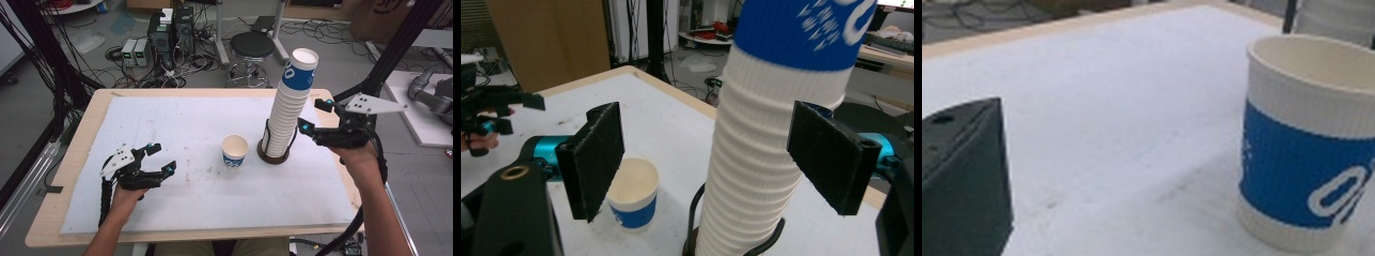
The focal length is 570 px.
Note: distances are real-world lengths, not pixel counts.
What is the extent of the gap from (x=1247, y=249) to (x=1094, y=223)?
77 millimetres

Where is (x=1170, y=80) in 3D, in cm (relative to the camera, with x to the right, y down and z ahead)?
(1.9, -3.9, 47.0)

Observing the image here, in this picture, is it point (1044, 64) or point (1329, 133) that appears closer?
point (1329, 133)

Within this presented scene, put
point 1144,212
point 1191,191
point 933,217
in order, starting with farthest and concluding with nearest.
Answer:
point 1191,191
point 1144,212
point 933,217

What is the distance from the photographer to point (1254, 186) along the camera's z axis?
27.8 centimetres

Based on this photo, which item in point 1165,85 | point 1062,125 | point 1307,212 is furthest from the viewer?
point 1165,85

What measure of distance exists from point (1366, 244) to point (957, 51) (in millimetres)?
344

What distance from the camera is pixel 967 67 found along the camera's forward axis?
0.445 meters

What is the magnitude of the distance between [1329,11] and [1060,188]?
0.204 m

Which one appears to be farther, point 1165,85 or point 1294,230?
point 1165,85

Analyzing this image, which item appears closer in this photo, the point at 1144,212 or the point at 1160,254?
the point at 1160,254

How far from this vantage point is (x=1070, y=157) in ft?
1.124

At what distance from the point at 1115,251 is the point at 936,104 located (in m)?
0.185

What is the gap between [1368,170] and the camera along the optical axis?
0.263 meters

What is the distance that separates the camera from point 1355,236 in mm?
303

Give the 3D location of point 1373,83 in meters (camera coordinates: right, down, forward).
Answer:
(0.114, -0.023, 0.285)

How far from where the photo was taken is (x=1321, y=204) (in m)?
0.265

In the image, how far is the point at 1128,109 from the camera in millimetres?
412

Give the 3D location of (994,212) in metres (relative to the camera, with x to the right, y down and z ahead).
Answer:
(-0.027, 0.015, 0.102)

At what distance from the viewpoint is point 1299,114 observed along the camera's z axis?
9.66 inches

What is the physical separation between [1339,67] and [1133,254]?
143mm

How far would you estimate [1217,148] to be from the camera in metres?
0.373
